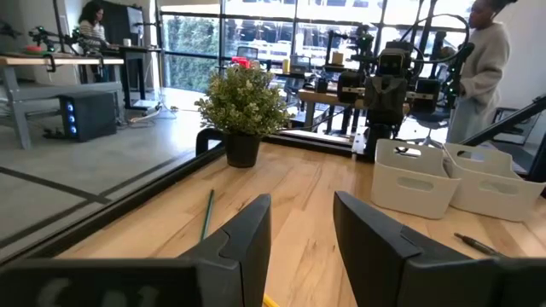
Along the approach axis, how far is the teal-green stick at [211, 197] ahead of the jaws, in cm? The teal-green stick at [211, 197] is 33.6cm ahead.
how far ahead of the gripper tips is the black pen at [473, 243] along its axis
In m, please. 0.252m ahead.
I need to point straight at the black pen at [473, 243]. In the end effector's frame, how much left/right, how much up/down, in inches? To line the gripper up with the black pen at [473, 243] in its own frame, it should move 11.4in to the right and 8.3in down.
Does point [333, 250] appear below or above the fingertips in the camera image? In the camera image, point [333, 250] is below the fingertips.
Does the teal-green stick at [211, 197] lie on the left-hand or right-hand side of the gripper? My answer: left.
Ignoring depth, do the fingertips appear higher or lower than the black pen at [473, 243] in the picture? In the picture, the fingertips appear higher than the black pen at [473, 243].
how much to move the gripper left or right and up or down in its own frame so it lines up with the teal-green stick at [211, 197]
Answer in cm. The alignment correction needed for the teal-green stick at [211, 197] in gripper coordinates is 12.5cm to the left and 17.8cm down.
